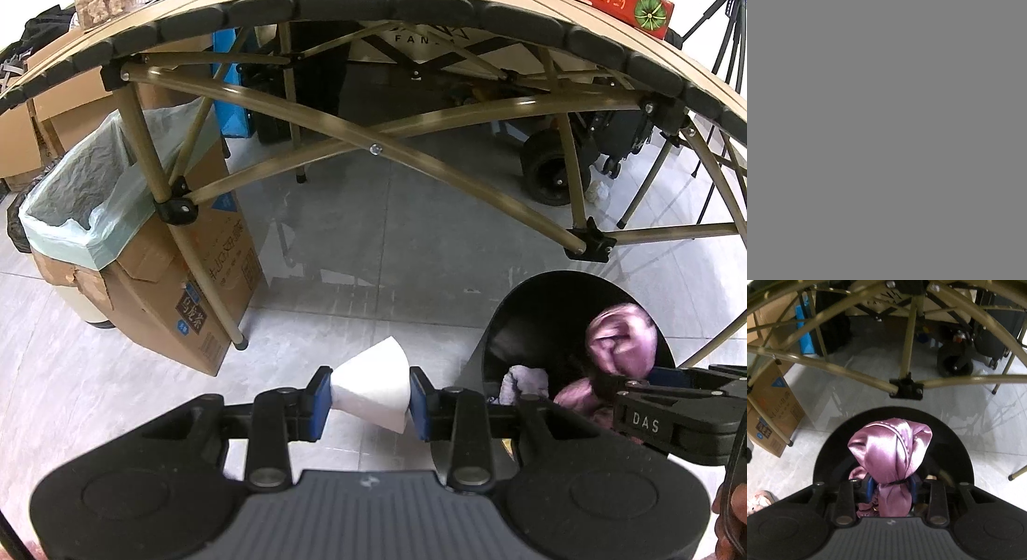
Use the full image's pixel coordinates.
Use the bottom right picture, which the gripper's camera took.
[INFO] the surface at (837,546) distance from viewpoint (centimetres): 4
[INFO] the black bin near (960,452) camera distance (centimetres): 21
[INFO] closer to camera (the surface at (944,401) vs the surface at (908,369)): surface at (908,369)
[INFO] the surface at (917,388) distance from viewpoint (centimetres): 22
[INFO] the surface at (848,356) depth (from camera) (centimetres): 85
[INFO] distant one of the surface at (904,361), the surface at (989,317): surface at (904,361)
